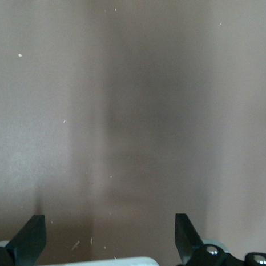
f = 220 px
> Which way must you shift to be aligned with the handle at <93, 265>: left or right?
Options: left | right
left
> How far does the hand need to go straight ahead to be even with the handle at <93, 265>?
2.7 cm
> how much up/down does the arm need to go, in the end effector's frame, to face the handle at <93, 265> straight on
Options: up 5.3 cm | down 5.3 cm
down 5.3 cm
